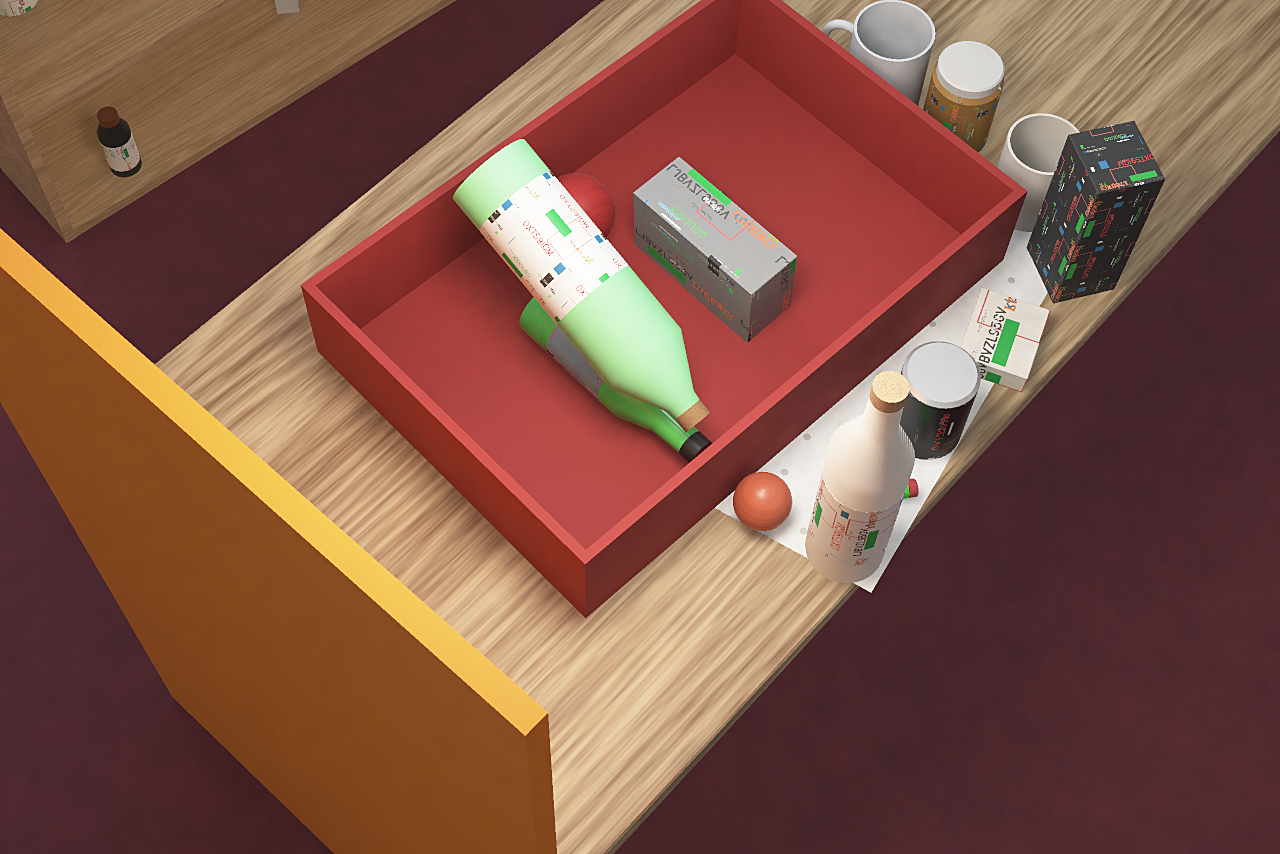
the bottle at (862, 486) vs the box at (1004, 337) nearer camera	bottle
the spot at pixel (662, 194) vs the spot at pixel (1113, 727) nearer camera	spot at pixel (662, 194)
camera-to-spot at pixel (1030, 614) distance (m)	2.38
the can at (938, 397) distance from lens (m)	1.64
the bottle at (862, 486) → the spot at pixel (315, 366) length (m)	0.59
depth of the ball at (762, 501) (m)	1.65
